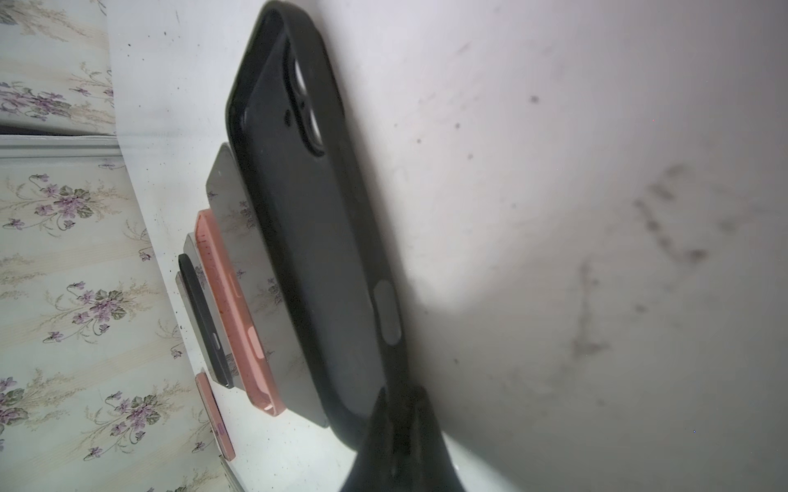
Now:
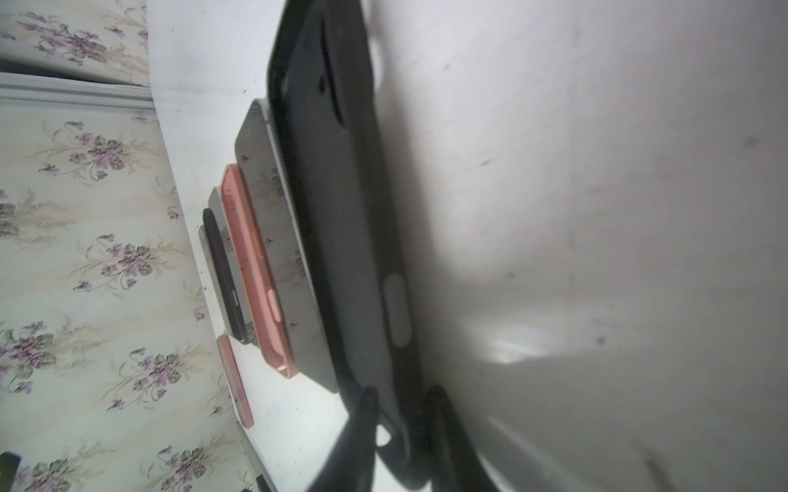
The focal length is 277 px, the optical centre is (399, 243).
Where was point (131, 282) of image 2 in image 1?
[104, 327]
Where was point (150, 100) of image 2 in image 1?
[117, 147]
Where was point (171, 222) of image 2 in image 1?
[143, 264]
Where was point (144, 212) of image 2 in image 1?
[115, 256]
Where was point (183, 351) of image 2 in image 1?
[161, 391]
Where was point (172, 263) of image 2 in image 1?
[145, 304]
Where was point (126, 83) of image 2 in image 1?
[92, 133]
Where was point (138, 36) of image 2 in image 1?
[103, 94]
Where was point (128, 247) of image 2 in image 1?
[100, 293]
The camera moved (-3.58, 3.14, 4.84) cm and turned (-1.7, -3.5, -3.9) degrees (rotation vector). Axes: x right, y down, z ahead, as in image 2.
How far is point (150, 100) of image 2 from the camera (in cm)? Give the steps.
Match in image 1: (117, 147)
Lens distortion: small, but non-square pixels can throw off triangulation
Depth by eye: about 61.4 cm
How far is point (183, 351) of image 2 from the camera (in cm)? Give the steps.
Match in image 1: (161, 391)
Lens distortion: small, but non-square pixels can throw off triangulation
Depth by eye: about 63.2 cm
